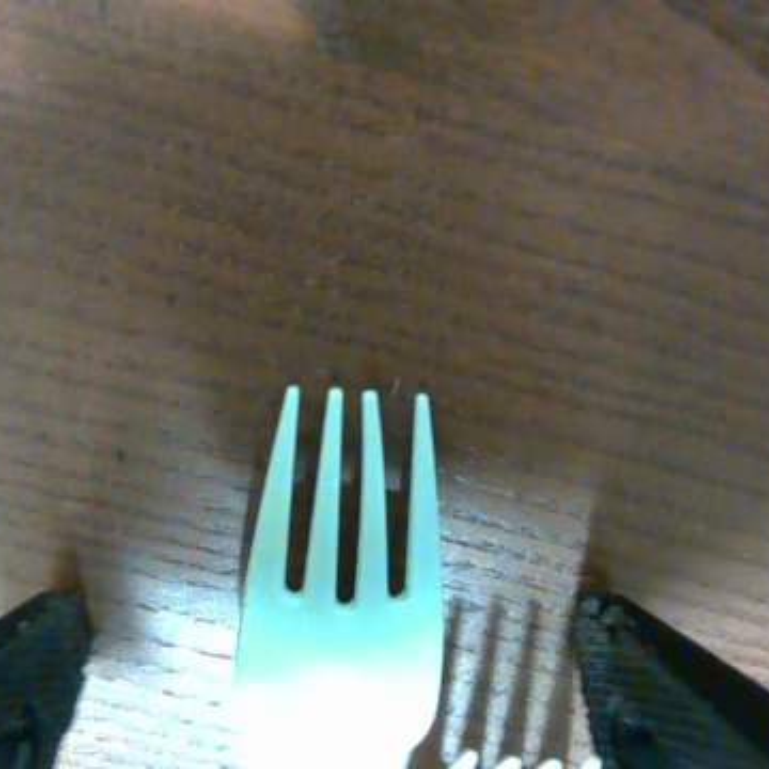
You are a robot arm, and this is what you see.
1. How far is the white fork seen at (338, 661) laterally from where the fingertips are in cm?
right: 0.3
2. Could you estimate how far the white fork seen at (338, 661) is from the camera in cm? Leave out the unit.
8.4
